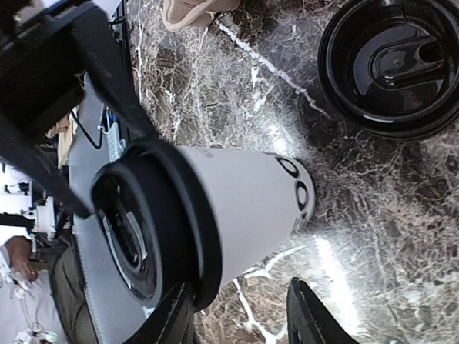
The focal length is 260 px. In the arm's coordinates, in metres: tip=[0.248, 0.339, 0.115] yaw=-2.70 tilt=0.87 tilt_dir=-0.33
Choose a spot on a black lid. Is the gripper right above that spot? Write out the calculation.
Black lid: at (397, 51)
Going straight down, the gripper lands at: (335, 245)
Offset right in the picture ≈ 0.058 m
Offset up in the picture ≈ 0.114 m
Picture right, in the arm's axes = (cos(yaw), sin(yaw)) = (cos(-2.70), sin(-2.70)) = (-0.904, -0.427)
Picture up, in the arm's axes = (-sin(yaw), cos(yaw)) = (0.427, -0.904)
Move = offset right × picture right + offset up × picture up = 0.058 × (-0.904, -0.427) + 0.114 × (0.427, -0.904) = (-0.004, -0.128) m
New position = tip + move = (0.248, 0.339) + (-0.004, -0.128) = (0.244, 0.211) m
Length of the move = √((-0.004)² + (-0.128)²) = 0.128 m
Lined up (within 0.02 m)? 0.128 ≥ 0.02, so no
